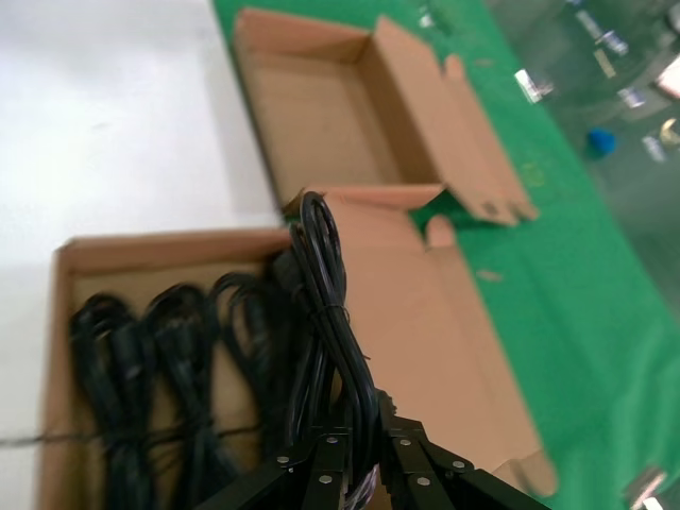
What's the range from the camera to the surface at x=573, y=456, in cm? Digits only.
43.9
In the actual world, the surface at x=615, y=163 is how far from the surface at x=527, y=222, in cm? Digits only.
240.0
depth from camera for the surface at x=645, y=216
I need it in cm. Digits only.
239.4
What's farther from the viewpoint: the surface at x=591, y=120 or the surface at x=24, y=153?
surface at x=591, y=120
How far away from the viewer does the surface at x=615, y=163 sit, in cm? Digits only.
248.0
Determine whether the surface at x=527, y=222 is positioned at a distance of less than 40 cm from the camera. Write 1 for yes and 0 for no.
0
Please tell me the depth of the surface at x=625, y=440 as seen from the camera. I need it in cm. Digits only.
48.0
